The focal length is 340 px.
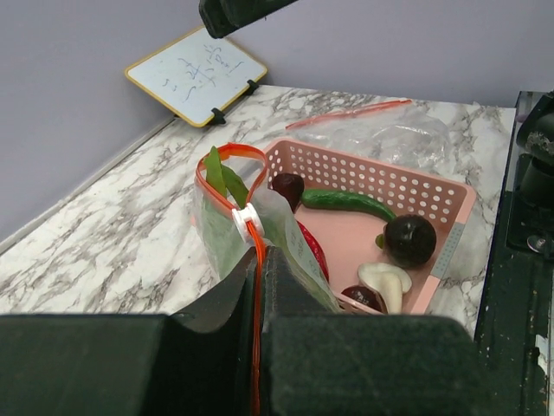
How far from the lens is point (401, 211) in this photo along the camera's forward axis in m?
0.479

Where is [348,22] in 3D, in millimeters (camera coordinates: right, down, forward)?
(145, -404, 715)

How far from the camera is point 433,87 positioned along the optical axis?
2.355 ft

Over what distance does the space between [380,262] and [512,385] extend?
0.179m

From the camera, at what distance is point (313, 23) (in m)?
0.756

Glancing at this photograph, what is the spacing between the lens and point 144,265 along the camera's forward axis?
50.4 cm

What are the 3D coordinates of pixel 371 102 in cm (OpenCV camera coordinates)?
(19.8, -23.7, 73.1)

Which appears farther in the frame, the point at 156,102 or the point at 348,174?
the point at 156,102

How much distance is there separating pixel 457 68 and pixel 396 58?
0.121 m

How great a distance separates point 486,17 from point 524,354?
567 mm

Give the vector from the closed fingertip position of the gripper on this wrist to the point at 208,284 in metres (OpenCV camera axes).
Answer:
(-0.090, 0.079, 0.311)

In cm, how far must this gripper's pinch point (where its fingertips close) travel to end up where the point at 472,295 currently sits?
34.0

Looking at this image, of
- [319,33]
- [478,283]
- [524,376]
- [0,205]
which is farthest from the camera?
[319,33]

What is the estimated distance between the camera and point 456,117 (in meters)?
0.641

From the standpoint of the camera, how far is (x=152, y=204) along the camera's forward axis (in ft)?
1.982

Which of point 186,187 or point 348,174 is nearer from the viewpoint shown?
point 348,174

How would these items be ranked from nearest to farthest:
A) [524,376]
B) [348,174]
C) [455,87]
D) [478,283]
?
[524,376] → [478,283] → [348,174] → [455,87]

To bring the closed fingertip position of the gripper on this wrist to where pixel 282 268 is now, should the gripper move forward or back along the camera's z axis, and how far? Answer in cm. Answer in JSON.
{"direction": "back", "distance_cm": 3.5}

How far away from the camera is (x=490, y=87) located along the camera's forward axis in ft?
2.187

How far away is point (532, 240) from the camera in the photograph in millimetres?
417

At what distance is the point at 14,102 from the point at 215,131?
1.179 ft

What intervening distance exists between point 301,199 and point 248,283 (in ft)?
1.392

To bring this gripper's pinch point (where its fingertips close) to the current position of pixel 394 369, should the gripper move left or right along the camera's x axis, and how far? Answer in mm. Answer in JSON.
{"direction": "right", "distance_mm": 17}

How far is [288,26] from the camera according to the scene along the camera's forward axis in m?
0.790

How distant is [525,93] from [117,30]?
0.826 m

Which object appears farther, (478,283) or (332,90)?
(332,90)

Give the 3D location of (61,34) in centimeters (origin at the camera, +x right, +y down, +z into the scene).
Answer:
(-39.8, -32.5, 61.1)
